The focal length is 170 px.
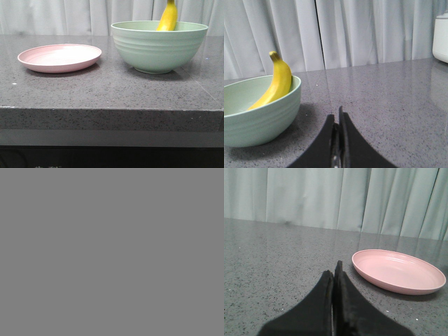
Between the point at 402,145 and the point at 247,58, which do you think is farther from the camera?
the point at 247,58

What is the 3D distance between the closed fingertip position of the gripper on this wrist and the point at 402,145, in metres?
0.208

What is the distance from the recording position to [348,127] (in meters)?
0.093

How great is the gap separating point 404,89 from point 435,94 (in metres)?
0.074

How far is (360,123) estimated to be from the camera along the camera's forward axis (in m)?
0.352

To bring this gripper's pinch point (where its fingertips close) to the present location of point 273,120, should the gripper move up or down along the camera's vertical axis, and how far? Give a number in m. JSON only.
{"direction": "down", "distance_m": 0.033}

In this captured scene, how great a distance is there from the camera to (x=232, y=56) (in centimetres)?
79.0

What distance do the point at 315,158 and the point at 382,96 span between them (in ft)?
1.349

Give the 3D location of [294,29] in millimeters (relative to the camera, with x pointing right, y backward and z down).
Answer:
(-174, -747, -217)

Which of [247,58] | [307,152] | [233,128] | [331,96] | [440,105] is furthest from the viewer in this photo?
[247,58]

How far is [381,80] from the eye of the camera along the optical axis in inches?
22.09

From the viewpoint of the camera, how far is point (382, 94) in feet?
1.519

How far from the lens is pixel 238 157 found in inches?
11.94

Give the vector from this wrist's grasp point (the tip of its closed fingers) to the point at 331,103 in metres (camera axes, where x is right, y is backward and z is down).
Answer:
(-0.011, -0.339, 0.030)

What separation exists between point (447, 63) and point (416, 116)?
0.397m

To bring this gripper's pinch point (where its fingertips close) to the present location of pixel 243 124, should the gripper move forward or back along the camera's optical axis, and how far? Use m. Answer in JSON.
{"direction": "forward", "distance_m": 0.140}

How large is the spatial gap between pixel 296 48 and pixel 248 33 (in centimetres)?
20.9

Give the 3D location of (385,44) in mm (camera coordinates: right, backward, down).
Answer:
(215, -729, -150)

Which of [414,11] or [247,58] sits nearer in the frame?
[414,11]

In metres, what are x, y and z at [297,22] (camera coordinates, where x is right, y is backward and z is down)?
(-0.162, -0.738, -0.246)

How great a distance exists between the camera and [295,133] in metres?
0.348

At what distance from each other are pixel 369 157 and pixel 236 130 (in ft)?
0.835

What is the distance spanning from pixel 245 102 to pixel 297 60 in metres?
0.405

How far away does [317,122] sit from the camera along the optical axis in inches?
14.78

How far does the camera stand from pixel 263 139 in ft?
0.961

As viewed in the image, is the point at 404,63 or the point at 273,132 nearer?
the point at 273,132

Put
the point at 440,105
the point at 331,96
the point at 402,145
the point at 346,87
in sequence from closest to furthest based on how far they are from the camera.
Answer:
the point at 402,145 < the point at 440,105 < the point at 331,96 < the point at 346,87
